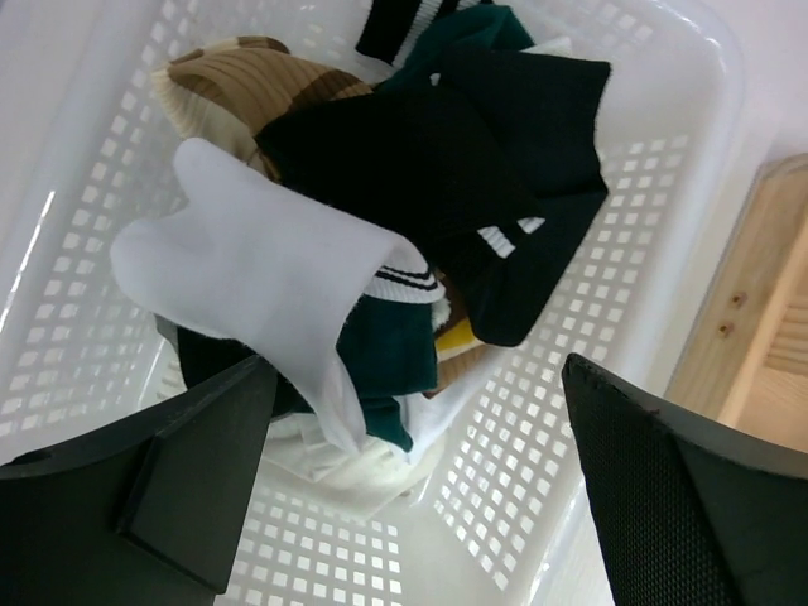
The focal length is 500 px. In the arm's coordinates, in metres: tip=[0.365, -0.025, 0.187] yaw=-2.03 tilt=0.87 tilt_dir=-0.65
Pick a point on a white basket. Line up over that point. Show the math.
White basket: at (85, 360)
Where the gripper would land: (371, 337)
Gap right in the picture ≈ -0.138 m
Gap up in the picture ≈ -0.009 m
Picture right, in the arm's axes = (cos(yaw), sin(yaw)) = (cos(-2.03), sin(-2.03)) = (-0.443, -0.896)
Picture up, in the arm's axes = (-sin(yaw), cos(yaw)) = (0.896, -0.443)
Move = gap right × picture right + gap up × picture up = -0.138 × (-0.443, -0.896) + (-0.009) × (0.896, -0.443) = (0.053, 0.128) m
Target = tip + move = (0.365, -0.025) + (0.053, 0.128) = (0.418, 0.103) m
Length of the move = √(0.053² + 0.128²) = 0.139 m
Lined up to begin with (within 0.02 m)? 0.139 ≥ 0.02, so no
